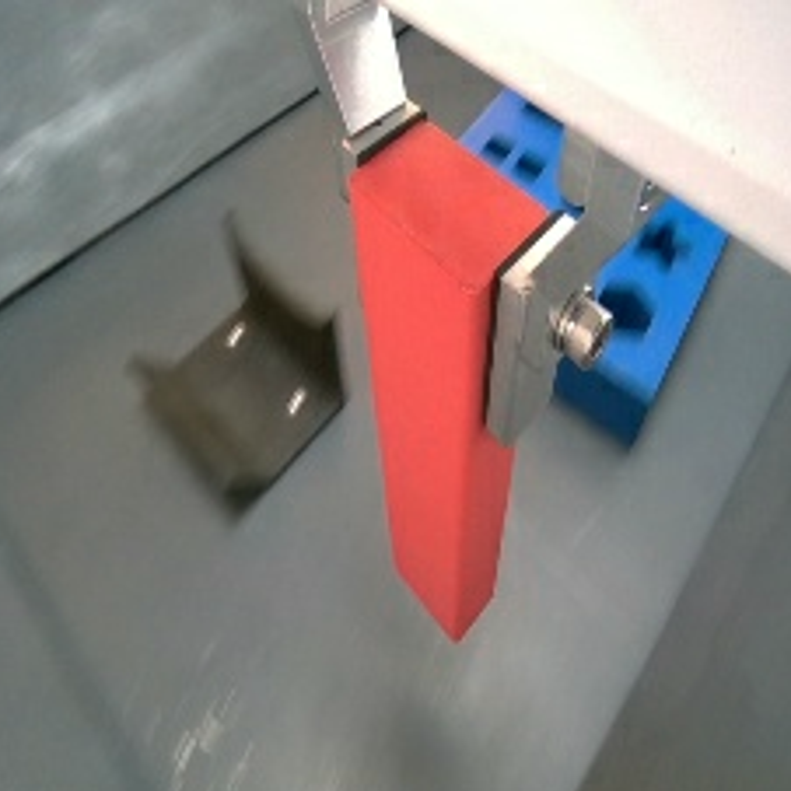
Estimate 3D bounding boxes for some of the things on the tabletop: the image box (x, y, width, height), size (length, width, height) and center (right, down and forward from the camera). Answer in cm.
- black metal bracket: [136, 224, 210, 276], [11.9, 11.0, 5.0], [-11.7, 0.0, 41.2] cm

